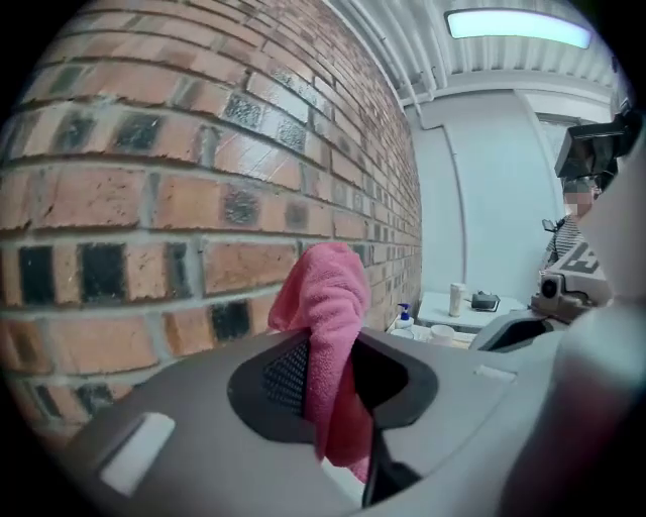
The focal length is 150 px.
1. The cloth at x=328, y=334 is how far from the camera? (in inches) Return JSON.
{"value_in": 3.5}
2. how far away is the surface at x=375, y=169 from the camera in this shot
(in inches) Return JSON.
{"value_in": 16.1}
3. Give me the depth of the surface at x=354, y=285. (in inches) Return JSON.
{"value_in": 4.3}
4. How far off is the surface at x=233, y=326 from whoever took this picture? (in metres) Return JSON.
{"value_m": 0.141}
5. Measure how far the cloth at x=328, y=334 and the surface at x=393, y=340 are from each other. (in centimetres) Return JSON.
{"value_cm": 3.9}
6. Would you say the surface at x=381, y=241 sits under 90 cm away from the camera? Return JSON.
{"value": true}
